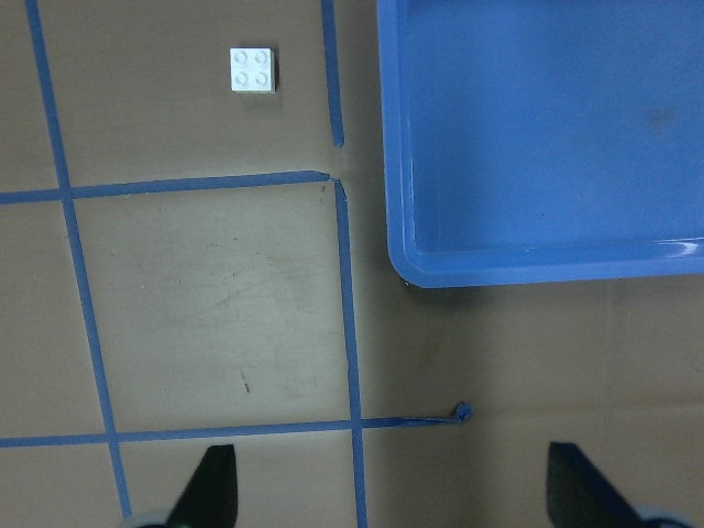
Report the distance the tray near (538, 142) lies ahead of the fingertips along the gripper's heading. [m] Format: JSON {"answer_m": 0.290}
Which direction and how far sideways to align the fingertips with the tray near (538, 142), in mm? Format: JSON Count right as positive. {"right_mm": 141}
